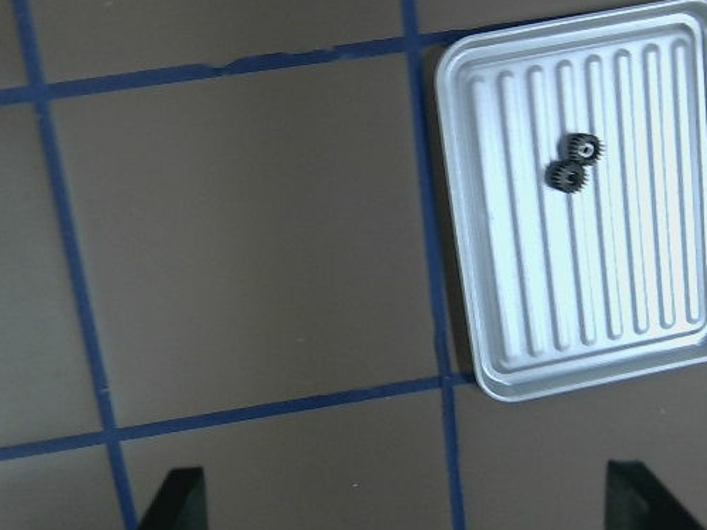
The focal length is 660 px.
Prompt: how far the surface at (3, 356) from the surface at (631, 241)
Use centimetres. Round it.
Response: 45 centimeters

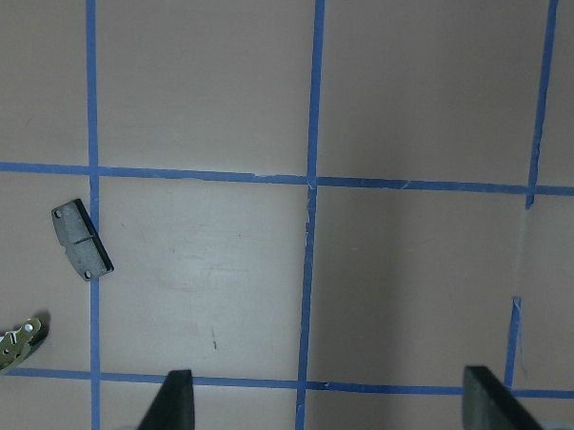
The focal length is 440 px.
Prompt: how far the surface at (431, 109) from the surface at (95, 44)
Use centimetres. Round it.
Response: 37 centimeters

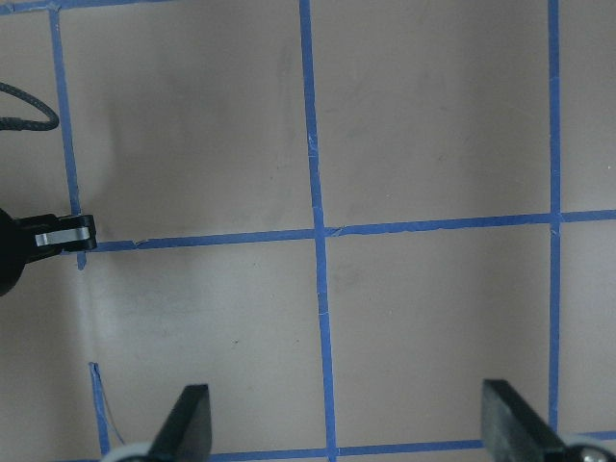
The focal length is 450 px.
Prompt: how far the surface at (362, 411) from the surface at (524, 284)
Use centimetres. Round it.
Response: 22 centimeters

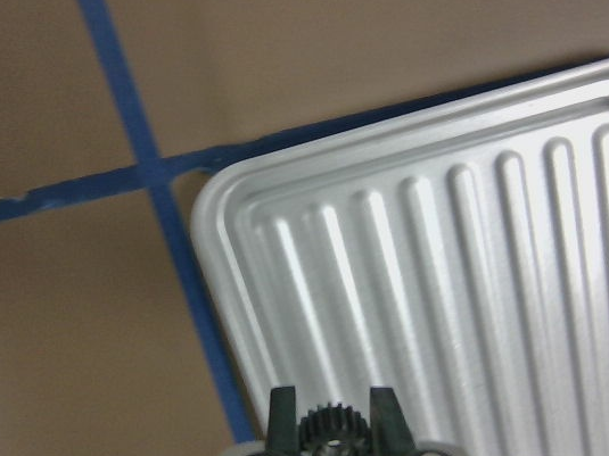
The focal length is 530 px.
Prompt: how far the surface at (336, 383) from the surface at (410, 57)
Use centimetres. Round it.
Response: 14 centimeters

